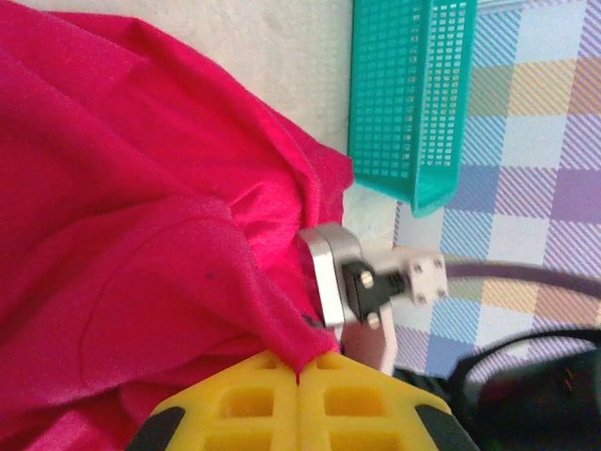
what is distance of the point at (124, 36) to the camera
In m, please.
0.204 metres.

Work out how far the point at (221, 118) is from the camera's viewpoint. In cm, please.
26.6 centimetres.

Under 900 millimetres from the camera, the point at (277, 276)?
Yes.

